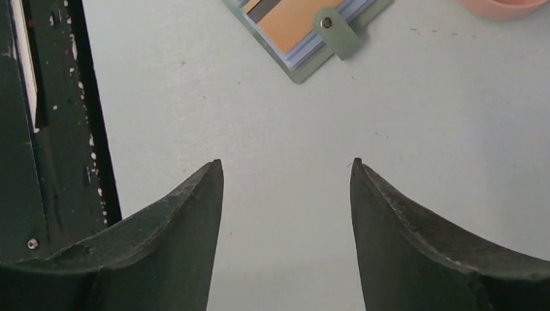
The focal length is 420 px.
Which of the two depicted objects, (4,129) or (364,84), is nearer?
(364,84)

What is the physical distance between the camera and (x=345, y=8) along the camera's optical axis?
32.4 centimetres

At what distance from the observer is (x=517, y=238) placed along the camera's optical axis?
1.029 feet

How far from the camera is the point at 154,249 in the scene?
0.078 metres

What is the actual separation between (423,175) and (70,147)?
1.032 feet

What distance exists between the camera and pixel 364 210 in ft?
0.402

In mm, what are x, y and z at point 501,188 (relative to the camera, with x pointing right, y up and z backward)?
(173, -25, -314)

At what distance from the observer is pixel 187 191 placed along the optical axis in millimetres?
114

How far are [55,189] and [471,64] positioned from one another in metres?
0.380

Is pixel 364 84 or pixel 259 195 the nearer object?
pixel 364 84

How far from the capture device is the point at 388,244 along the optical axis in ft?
0.306

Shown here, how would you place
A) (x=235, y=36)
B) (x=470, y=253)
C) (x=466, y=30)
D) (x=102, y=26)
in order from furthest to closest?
(x=102, y=26) > (x=235, y=36) > (x=466, y=30) > (x=470, y=253)

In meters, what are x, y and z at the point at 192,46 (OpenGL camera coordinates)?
(-0.072, 0.097, -0.366)

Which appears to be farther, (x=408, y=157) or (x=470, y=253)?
(x=408, y=157)

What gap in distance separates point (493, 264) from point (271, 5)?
0.305 metres

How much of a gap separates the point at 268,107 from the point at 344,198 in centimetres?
9.9

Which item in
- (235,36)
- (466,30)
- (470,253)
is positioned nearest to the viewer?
(470,253)

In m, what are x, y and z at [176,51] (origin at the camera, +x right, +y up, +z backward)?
(-0.088, 0.092, -0.369)

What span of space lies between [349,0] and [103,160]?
0.852 feet

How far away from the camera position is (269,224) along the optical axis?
35.6 cm

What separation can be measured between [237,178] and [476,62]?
0.705ft

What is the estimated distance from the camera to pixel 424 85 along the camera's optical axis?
323 millimetres

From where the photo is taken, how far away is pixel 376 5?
0.326 meters
